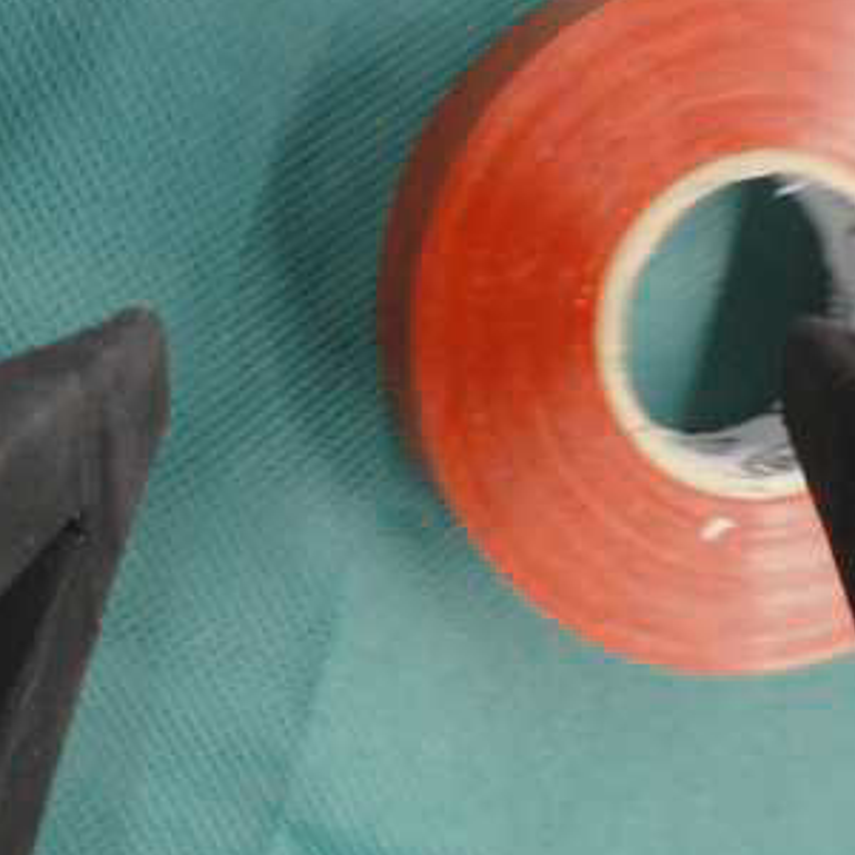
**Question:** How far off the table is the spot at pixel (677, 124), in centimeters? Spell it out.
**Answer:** Two centimetres.

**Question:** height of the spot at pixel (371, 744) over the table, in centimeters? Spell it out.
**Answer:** Zero centimetres.

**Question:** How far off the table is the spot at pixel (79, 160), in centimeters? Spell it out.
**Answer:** Zero centimetres.

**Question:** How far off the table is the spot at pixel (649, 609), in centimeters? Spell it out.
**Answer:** Two centimetres.

